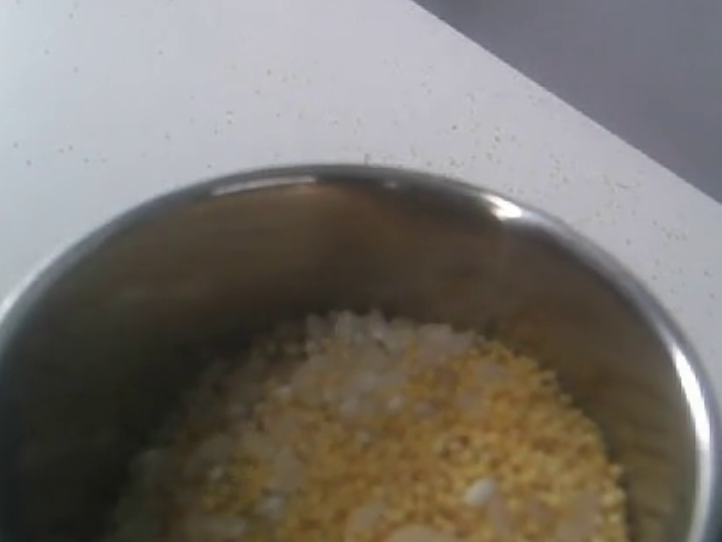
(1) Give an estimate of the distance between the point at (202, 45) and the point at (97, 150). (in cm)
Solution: 12.7
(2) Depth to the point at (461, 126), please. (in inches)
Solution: 21.2
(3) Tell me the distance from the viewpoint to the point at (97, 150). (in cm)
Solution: 48.2
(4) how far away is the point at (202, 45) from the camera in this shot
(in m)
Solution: 0.569
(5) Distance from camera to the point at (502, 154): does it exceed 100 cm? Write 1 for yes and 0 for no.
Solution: 0
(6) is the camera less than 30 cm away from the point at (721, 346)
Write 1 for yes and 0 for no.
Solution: 0
